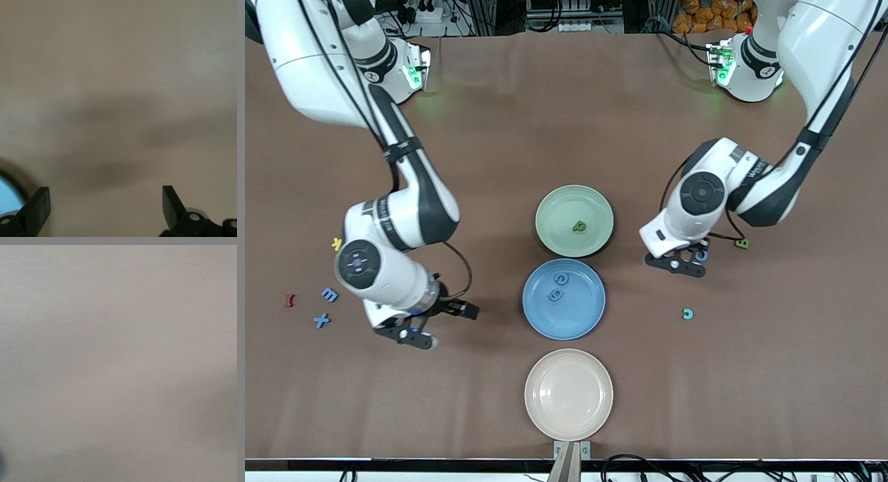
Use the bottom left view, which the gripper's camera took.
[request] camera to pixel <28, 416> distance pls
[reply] 9.5 inches.
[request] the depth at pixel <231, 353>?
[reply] It's 8.6 inches away.
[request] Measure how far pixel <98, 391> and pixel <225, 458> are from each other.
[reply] About 3.0 inches.
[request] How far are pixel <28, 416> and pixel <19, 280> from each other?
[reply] Straight line: 2.8 inches.
